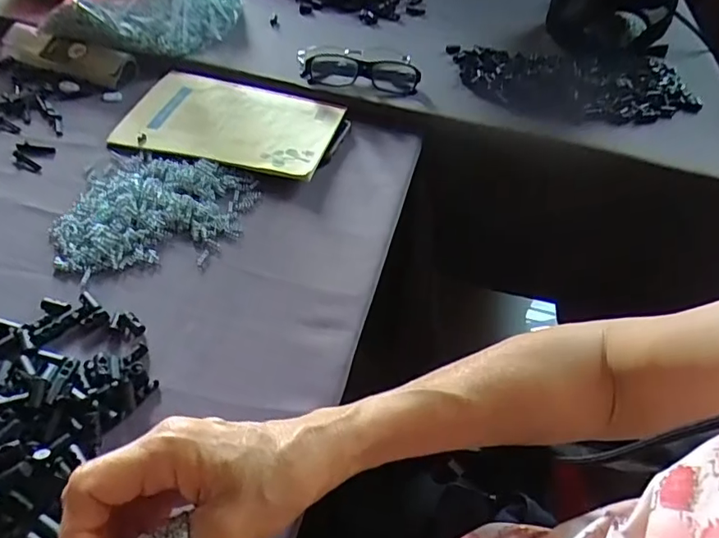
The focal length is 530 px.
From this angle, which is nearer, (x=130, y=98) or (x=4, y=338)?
(x=4, y=338)

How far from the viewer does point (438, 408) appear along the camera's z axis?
29.5 centimetres

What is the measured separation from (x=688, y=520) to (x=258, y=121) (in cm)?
48.2

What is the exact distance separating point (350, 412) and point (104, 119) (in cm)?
45.3

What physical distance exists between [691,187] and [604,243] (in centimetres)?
10.4

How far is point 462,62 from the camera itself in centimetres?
67.6

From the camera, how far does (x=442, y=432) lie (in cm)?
30.4

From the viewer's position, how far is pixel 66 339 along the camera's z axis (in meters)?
0.359

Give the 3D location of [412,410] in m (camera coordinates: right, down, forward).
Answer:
(0.029, 0.077, 0.288)

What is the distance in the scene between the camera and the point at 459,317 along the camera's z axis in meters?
0.771

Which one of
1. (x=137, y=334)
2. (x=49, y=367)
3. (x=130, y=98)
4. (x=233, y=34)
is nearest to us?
(x=49, y=367)

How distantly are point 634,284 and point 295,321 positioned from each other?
1.619ft

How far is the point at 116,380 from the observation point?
33.6 centimetres

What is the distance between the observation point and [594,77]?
27.12 inches

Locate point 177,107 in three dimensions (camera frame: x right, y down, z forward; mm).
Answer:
(-191, -170, 560)

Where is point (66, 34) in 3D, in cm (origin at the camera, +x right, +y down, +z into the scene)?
(-34.4, -27.5, 62.6)

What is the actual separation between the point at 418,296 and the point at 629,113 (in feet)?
1.123

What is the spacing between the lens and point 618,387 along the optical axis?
13.11 inches

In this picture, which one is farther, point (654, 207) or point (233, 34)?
point (233, 34)

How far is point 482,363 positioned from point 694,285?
498mm

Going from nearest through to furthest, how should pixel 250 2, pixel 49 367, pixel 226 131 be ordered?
1. pixel 49 367
2. pixel 226 131
3. pixel 250 2

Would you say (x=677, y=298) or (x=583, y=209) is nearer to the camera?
(x=583, y=209)

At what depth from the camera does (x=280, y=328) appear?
1.266ft
